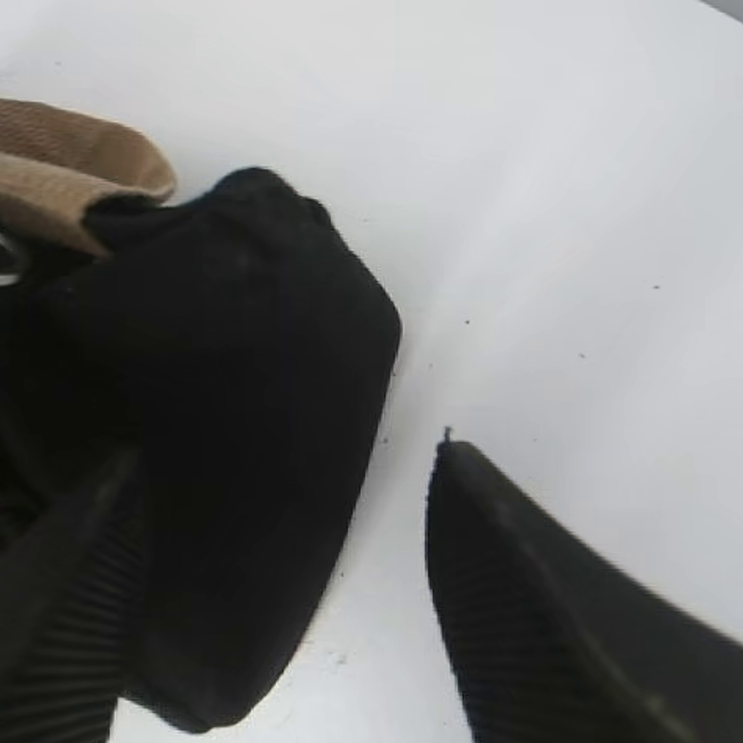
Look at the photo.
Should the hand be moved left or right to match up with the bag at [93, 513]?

left

